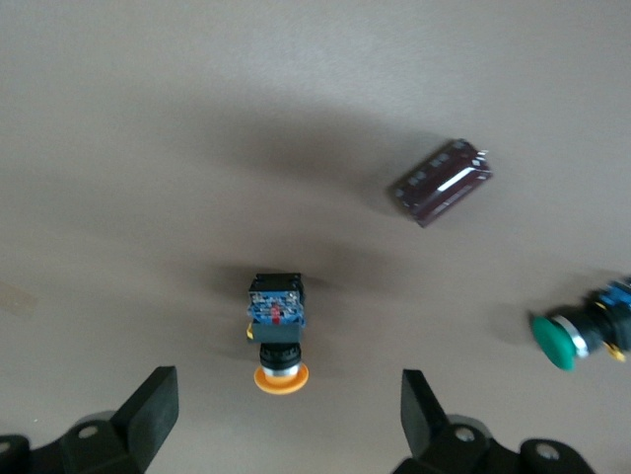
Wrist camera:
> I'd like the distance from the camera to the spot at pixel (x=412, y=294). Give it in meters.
0.271 m
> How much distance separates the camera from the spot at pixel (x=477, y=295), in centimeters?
27.0 cm
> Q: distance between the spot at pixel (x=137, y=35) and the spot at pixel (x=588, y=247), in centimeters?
31.4 cm
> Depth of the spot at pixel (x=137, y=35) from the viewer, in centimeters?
21.9 cm
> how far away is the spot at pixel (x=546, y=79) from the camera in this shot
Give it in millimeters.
221 mm
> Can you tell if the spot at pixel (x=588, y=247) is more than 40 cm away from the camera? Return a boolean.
false
